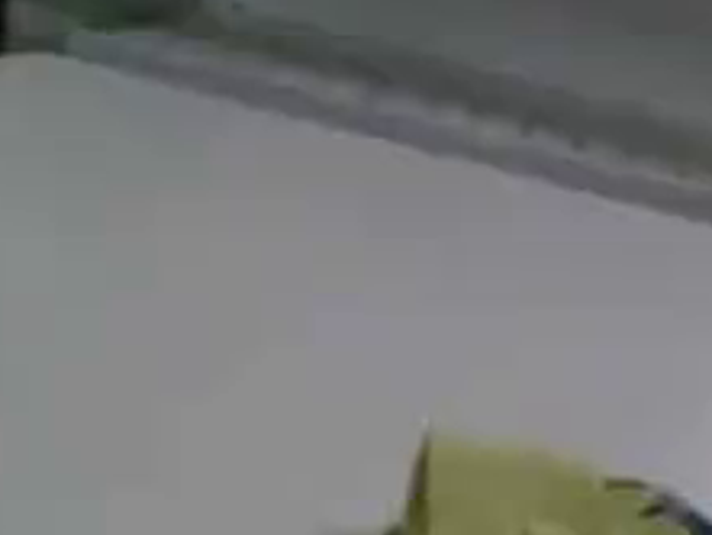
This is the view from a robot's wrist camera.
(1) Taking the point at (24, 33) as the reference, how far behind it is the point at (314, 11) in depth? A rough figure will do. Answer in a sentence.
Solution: The depth of the point at (314, 11) exceeds that of the point at (24, 33) by 35 cm.
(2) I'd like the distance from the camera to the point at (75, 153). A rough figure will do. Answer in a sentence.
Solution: The distance from the camera to the point at (75, 153) comes out to 53 cm.
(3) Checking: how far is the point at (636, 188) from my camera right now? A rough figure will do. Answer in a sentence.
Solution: Looking through the camera, the point at (636, 188) is about 108 cm away.
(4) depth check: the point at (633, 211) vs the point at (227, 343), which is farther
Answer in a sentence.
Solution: When the point at (633, 211) and the point at (227, 343) are compared by camera distance, the farther is the point at (633, 211).
